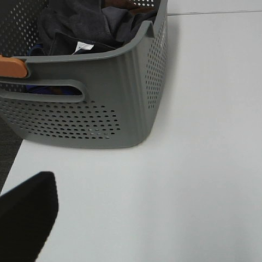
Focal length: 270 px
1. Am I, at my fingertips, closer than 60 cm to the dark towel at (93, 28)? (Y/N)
Y.
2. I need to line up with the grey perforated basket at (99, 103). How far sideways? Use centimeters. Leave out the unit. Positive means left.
+7.8
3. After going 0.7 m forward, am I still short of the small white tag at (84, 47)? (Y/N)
N.
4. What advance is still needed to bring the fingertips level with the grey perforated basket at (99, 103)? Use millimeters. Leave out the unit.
225
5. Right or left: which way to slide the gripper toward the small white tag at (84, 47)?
left
